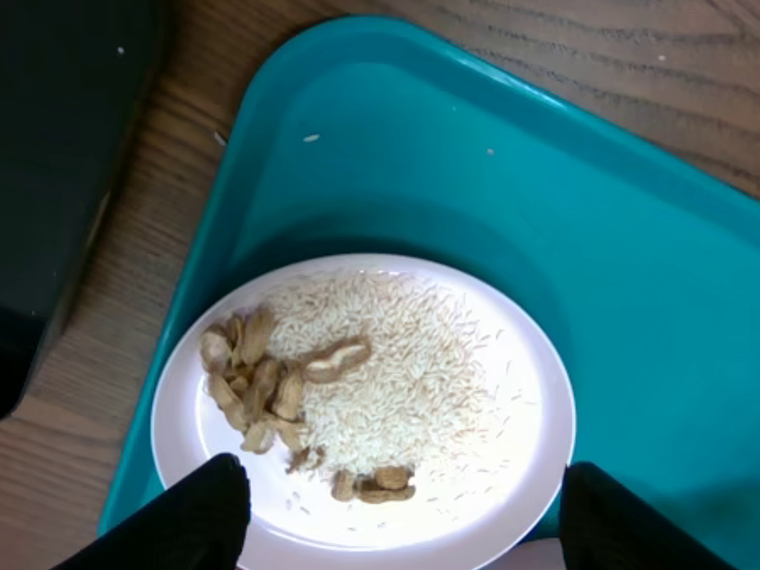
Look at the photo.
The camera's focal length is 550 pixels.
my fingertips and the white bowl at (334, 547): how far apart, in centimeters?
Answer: 21.7 cm, roughly.
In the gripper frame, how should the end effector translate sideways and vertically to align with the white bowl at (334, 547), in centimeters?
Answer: The gripper should go 3.7 cm to the left and 17.3 cm down.
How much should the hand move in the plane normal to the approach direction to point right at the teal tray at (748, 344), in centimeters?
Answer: The sideways and vertical offset from the gripper's axis to the teal tray at (748, 344) is 16.2 cm to the right and 6.4 cm down.
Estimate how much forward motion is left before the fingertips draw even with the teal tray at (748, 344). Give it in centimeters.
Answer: The teal tray at (748, 344) is 14.9 cm ahead.
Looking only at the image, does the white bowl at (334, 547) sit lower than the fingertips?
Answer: Yes.
